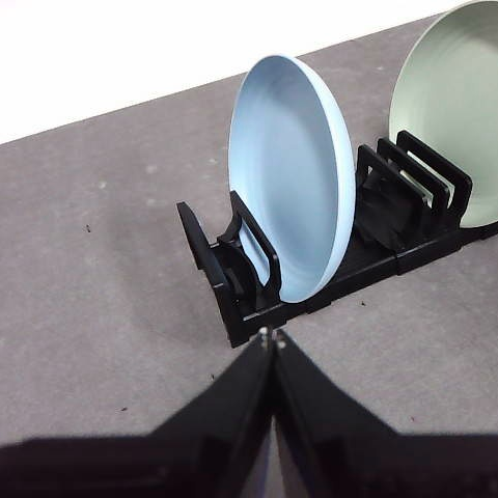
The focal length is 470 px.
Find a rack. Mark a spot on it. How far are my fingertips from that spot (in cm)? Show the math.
Where the fingertips would meet: pixel (272, 344), depth ≈ 13.3 cm
Rack: pixel (415, 228), depth ≈ 42.9 cm
Ahead = object depth - fingertip depth = 42.9 - 13.3 = 29.6 cm
Right of the fingertips ≈ 13.0 cm
Down from the fingertips ≈ -4.6 cm
Distance = √(ahead² + right² + down²) = √(29.6² + 13.0² + (-4.6)²) = 32.7 cm
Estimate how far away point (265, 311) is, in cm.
40.2
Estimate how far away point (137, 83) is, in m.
0.748
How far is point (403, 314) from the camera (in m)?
0.407
